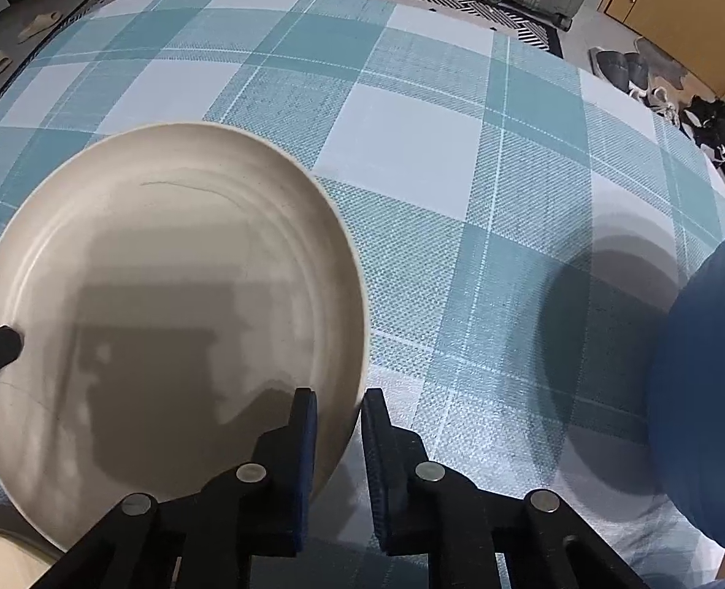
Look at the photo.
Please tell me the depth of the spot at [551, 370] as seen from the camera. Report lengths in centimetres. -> 13.4 centimeters
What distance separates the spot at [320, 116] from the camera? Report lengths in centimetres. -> 16.5 centimeters
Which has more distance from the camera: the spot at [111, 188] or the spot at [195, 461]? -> the spot at [111, 188]
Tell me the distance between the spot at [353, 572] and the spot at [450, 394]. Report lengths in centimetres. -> 7.4 centimeters
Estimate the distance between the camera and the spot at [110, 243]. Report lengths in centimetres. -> 14.7 centimeters
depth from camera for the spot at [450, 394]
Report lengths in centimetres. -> 12.9 centimeters
